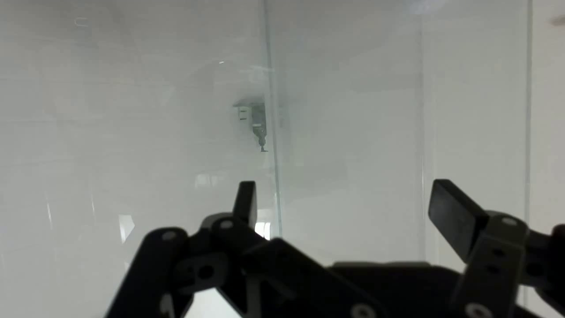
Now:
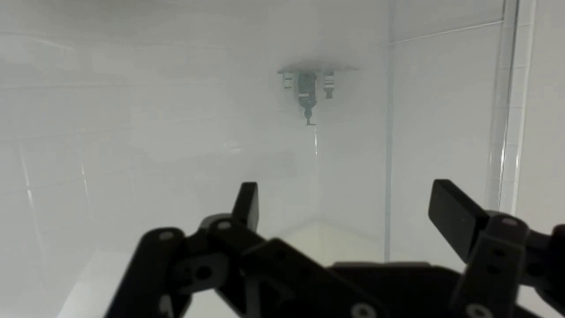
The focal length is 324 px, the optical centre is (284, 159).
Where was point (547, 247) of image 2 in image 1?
on the gripper
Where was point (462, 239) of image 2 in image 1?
on the gripper
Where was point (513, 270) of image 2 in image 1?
on the gripper
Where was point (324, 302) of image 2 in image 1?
on the gripper
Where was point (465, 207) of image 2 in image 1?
on the gripper
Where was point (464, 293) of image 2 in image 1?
on the gripper
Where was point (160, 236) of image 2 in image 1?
on the gripper
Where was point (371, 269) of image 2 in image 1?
on the gripper
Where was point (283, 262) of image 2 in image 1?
on the gripper
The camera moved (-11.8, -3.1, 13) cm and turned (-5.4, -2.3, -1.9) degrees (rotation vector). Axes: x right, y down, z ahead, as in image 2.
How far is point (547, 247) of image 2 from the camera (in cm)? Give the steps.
In image 1: it moves with the camera, so can't triangulate
Depth ≈ 11.1 cm
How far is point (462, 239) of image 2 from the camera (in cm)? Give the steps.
In image 1: it moves with the camera, so can't triangulate
Depth ≈ 13.3 cm
